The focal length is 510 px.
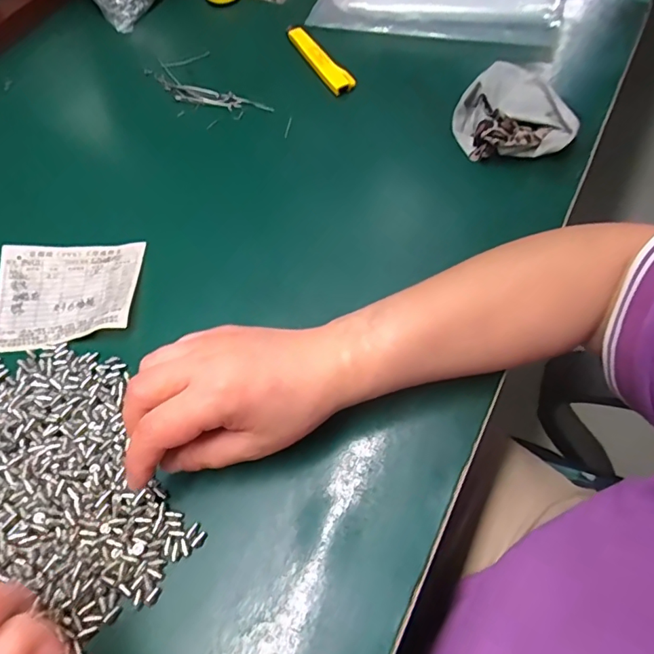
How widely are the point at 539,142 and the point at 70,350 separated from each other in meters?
0.41

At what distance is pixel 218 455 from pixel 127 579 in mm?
88

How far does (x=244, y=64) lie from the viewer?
641 millimetres

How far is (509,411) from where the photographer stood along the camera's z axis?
615 millimetres

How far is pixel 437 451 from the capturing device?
31.5 cm

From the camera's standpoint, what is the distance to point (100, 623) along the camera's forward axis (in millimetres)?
276

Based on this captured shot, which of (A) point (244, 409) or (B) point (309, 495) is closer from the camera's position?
(A) point (244, 409)

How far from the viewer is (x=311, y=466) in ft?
1.03

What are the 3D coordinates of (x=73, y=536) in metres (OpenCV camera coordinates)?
(-0.146, 0.121, 0.292)

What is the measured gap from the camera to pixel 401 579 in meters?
0.28

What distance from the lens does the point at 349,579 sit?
0.28 metres

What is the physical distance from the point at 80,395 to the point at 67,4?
1.710ft

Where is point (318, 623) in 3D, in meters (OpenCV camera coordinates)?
(-0.005, 0.158, 0.270)

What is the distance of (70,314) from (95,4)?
1.424 feet

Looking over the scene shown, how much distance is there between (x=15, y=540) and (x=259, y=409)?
0.16 m

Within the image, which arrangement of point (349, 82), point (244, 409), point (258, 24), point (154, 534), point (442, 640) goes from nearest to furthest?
point (244, 409)
point (154, 534)
point (442, 640)
point (349, 82)
point (258, 24)

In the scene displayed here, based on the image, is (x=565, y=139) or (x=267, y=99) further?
(x=267, y=99)

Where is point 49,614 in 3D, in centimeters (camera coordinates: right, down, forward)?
(-15.0, 15.6, 27.4)

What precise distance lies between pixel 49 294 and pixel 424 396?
0.29m

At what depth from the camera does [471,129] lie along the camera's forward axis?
45.5 cm

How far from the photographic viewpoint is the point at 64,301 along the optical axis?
15.39 inches

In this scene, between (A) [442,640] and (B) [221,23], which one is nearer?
(A) [442,640]

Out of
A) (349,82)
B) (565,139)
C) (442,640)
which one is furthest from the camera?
(349,82)
